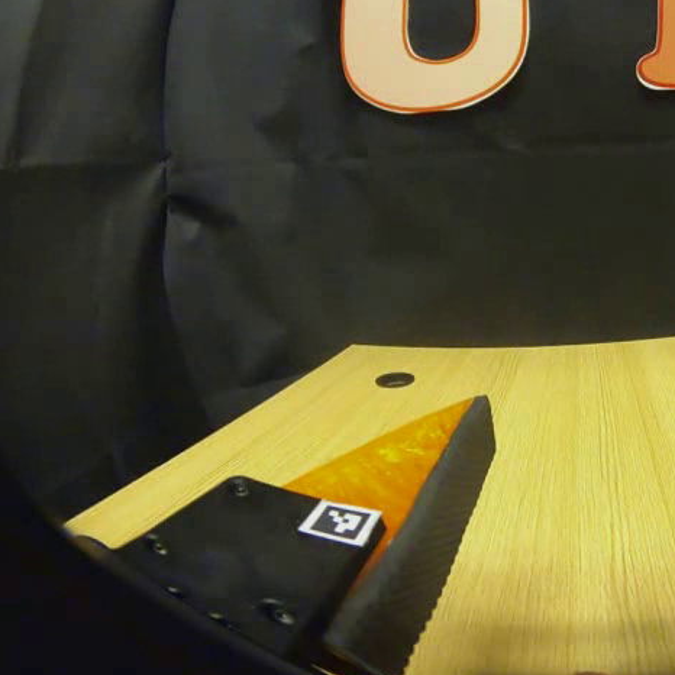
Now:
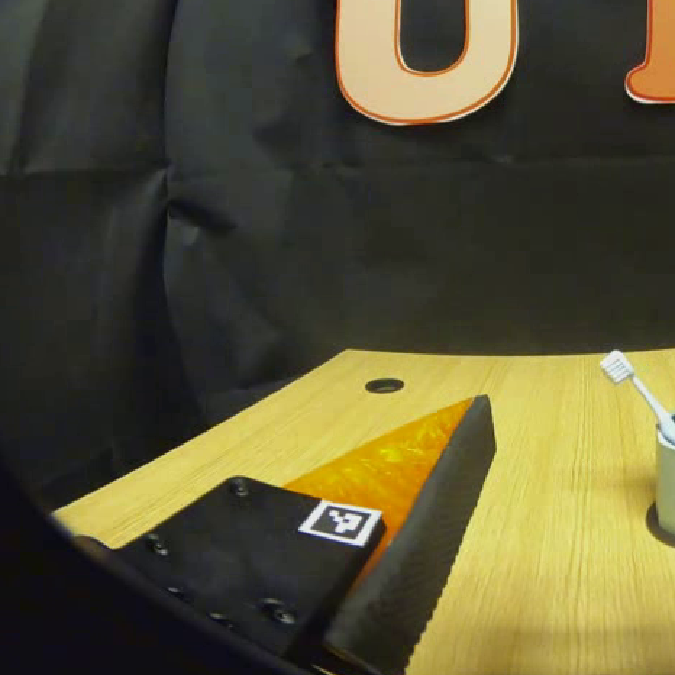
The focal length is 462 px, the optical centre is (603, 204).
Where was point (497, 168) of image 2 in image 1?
[508, 156]
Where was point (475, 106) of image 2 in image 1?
[486, 93]
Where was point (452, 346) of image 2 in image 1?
[463, 339]
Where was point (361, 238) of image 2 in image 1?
[368, 229]
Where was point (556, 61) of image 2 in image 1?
[567, 49]
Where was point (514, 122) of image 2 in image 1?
[525, 109]
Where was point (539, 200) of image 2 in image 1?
[551, 188]
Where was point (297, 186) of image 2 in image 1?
[301, 177]
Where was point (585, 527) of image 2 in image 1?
[620, 515]
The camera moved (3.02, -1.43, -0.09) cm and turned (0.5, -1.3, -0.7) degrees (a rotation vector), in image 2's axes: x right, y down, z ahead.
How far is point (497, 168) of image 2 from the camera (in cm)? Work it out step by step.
Match in image 1: (508, 156)
Lens distortion: too large to triangulate
Estimated depth ≈ 60.6 cm
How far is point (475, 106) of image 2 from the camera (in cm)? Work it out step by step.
Match in image 1: (486, 93)
Lens distortion: too large to triangulate
Estimated depth ≈ 57.9 cm
